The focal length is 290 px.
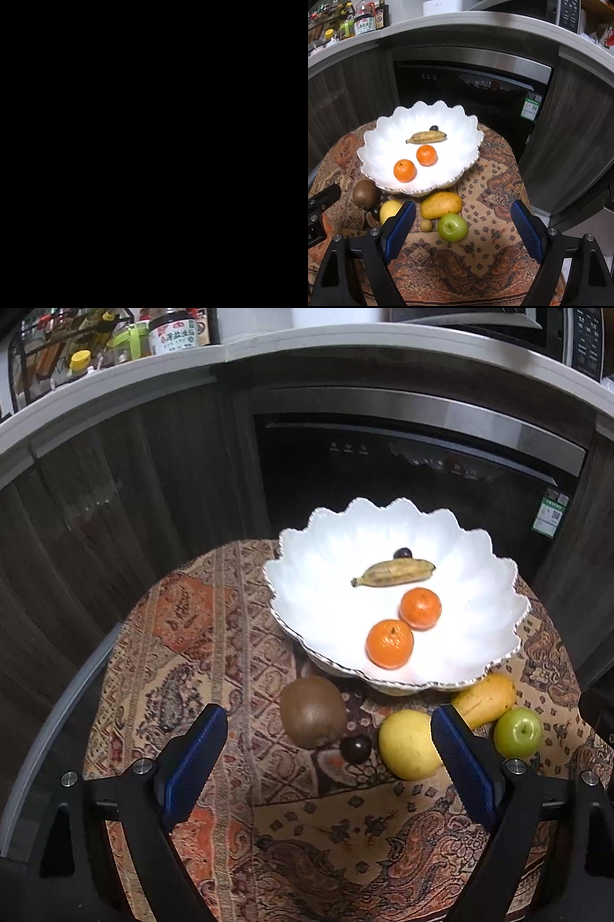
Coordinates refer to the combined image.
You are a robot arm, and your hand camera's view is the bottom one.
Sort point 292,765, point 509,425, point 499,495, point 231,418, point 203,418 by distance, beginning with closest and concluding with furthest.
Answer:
1. point 292,765
2. point 509,425
3. point 499,495
4. point 203,418
5. point 231,418

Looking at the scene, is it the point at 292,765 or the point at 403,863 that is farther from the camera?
the point at 292,765

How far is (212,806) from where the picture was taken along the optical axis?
0.667 ft

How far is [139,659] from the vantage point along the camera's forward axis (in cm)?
31.7

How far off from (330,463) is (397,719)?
464mm

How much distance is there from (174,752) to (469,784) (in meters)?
0.091

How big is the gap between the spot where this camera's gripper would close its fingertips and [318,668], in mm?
167

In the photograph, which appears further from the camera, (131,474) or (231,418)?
(231,418)

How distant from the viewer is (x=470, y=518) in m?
0.429

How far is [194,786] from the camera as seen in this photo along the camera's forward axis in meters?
0.075

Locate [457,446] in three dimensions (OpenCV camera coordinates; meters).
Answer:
(0.231, -0.271, 0.356)

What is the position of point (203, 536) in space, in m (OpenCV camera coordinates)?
(-0.217, -0.164, 0.561)

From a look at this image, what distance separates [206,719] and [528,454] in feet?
1.664

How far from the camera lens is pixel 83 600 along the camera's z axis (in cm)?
35.5

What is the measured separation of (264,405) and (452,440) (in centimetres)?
34.7

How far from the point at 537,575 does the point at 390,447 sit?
36.0 cm

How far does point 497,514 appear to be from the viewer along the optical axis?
0.393 meters

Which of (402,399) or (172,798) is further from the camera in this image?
(402,399)

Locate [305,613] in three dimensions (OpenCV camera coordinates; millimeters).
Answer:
(-2, -2, 314)

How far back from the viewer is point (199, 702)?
276 millimetres

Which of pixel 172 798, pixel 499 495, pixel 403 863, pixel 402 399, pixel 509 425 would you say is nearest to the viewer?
pixel 172 798

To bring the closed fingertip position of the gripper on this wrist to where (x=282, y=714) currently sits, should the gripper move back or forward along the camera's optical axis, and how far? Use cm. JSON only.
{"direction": "forward", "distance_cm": 9.7}

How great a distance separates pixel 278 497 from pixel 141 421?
347 millimetres

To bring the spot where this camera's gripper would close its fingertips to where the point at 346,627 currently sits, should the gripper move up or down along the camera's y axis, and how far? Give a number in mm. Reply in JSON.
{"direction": "up", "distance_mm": 28}

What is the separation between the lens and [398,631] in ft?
0.856

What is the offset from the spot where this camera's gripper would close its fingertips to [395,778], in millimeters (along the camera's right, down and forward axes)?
(65, 99, 83)

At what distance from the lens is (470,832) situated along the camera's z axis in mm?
164
